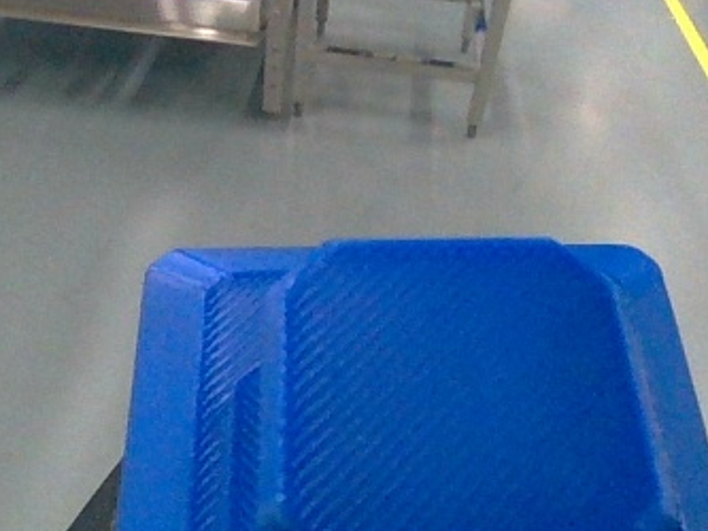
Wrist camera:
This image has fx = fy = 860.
point <485, 272> distance from lens: 7 cm
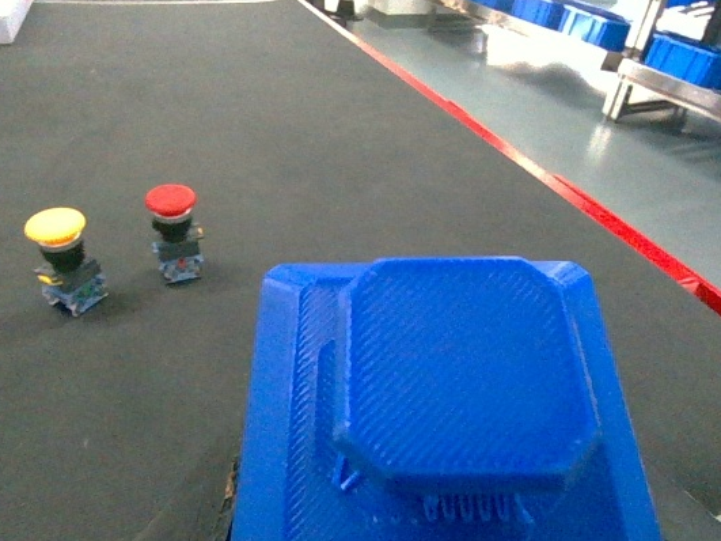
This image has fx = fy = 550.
point <478, 359> distance from lens: 6 cm
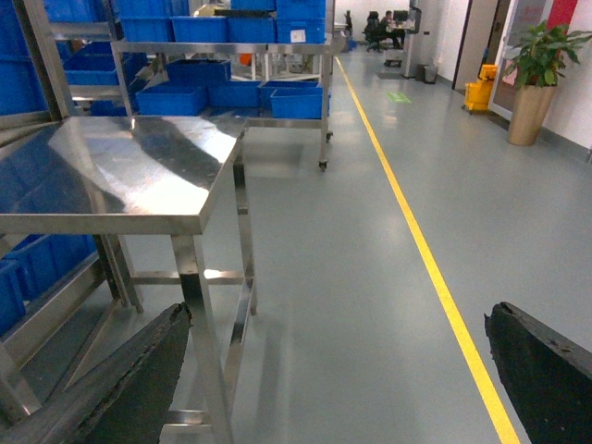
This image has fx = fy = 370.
point <175, 201> distance from lens: 63 cm
